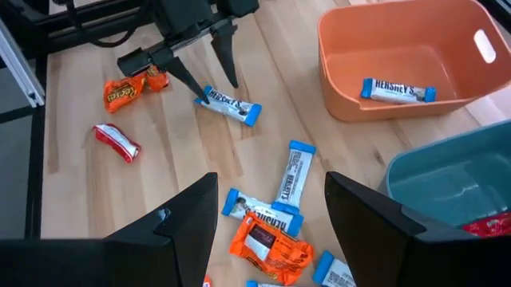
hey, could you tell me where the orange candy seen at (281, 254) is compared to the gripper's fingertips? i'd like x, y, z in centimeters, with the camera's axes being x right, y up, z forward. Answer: (1.9, -10.4, 17.4)
